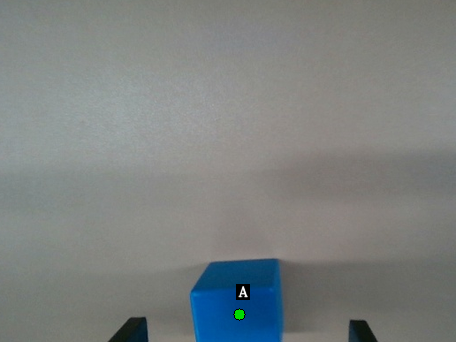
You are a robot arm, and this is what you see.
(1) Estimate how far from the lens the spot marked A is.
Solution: About 20.0 cm
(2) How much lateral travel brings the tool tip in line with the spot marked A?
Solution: Left 1.0 cm
